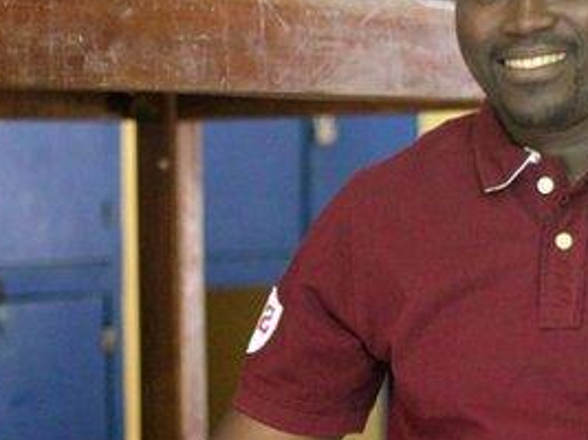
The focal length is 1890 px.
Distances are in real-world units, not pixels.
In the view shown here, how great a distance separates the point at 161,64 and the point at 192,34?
5 cm

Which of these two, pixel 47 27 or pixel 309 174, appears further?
pixel 309 174

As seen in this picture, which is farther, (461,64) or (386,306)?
(461,64)

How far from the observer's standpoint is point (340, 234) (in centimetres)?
181

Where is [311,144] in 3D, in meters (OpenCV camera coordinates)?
(0.05, -0.22, 5.49)

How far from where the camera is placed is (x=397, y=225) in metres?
1.77

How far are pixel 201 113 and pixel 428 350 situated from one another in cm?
172

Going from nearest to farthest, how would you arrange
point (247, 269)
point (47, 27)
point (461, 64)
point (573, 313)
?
point (573, 313)
point (47, 27)
point (461, 64)
point (247, 269)

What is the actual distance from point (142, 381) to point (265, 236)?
2.09 m

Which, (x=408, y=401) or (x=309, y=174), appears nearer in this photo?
(x=408, y=401)

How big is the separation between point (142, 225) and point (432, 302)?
5.71 ft

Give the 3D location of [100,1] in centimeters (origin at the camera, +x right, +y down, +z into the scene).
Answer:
(-21, -24, 209)

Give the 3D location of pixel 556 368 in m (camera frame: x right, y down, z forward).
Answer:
(0.23, 0.13, 1.65)

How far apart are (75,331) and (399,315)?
3.43 metres

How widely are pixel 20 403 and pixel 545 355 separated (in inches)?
138

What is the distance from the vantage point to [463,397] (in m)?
1.68

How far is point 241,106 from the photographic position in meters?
3.40

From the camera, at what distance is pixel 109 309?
17.0ft

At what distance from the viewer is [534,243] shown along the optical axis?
5.52ft

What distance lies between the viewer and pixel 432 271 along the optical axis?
1720mm

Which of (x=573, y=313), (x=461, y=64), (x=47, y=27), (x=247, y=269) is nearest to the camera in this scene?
(x=573, y=313)

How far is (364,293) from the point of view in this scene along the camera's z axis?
179cm

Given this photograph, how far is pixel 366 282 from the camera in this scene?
1782mm
